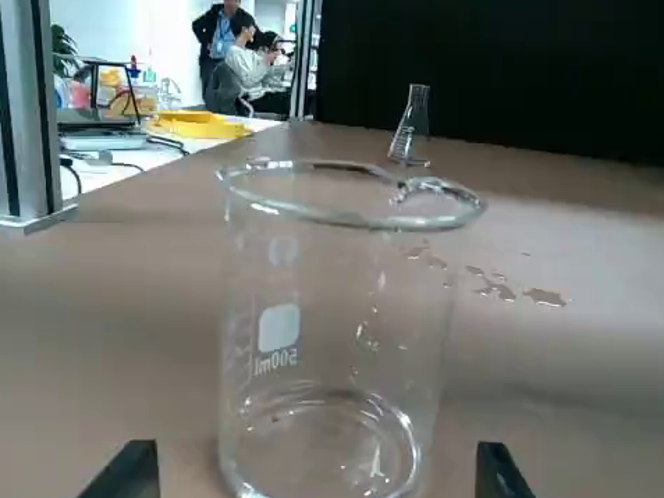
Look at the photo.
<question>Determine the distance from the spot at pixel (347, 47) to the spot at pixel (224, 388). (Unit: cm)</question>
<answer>148.2cm.</answer>
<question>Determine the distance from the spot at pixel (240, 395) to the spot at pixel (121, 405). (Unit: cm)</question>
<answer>8.1cm.</answer>
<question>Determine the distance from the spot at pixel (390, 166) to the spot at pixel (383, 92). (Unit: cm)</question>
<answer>66.7cm.</answer>
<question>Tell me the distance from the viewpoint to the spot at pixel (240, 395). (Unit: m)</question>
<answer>0.205m.</answer>
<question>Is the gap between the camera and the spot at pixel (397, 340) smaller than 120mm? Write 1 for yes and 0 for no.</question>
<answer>0</answer>
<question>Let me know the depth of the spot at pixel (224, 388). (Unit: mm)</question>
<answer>215mm.</answer>
